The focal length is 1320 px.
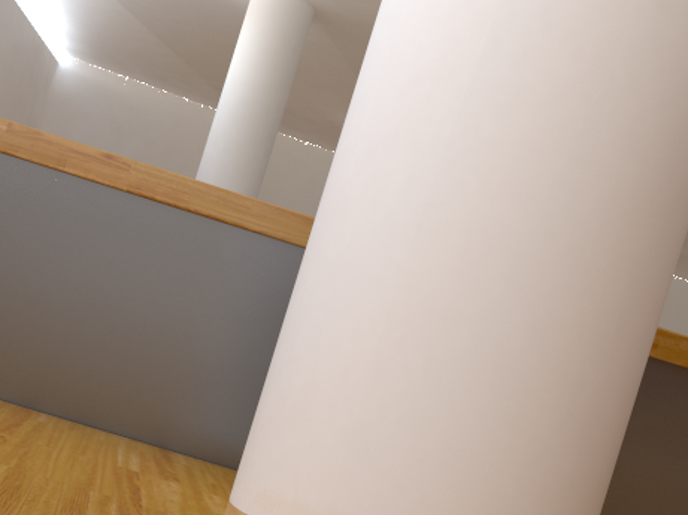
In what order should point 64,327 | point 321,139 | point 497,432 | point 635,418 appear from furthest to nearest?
point 321,139 → point 635,418 → point 64,327 → point 497,432

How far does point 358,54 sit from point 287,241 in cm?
763

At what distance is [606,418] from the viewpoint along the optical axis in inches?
58.4

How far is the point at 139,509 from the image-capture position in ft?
4.14

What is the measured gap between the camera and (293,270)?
2.06 meters

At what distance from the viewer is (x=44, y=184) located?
2006mm

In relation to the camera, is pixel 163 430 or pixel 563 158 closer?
pixel 563 158

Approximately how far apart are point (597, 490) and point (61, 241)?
36.3 inches

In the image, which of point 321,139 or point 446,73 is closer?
point 446,73

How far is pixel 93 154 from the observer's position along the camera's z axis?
201 cm

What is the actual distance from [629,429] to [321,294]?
0.83m

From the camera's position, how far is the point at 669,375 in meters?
2.16

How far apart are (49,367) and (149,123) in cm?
1108

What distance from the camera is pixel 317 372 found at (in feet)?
4.83

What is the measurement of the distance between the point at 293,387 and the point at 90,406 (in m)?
0.61

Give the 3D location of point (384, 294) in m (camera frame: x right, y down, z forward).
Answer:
(0.04, 0.04, 1.45)

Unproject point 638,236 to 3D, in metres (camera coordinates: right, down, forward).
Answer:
(0.32, -0.02, 1.47)

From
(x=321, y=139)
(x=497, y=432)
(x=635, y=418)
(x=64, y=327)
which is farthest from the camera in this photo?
(x=321, y=139)

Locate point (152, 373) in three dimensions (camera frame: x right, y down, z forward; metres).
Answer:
(-0.29, 0.18, 2.02)

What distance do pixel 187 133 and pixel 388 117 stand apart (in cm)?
1159

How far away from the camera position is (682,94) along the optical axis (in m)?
1.49

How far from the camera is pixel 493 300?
1418 mm

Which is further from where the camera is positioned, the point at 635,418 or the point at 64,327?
the point at 635,418
